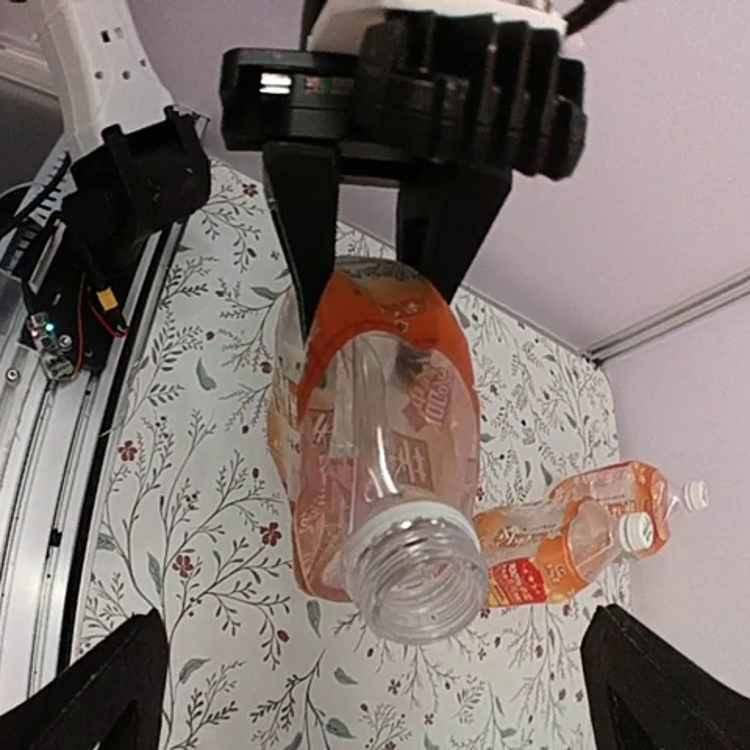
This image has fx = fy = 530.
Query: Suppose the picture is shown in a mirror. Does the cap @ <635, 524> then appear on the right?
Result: No
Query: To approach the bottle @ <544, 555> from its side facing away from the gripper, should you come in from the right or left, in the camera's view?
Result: Right
